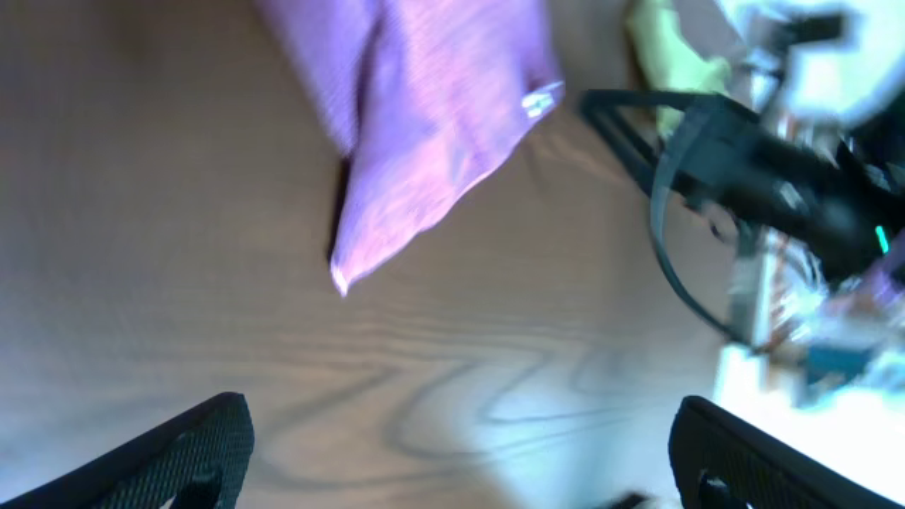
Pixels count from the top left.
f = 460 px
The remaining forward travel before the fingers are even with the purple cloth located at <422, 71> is 25 cm.
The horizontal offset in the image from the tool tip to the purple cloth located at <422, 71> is 2 cm left.
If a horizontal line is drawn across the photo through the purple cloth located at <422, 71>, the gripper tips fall below it.
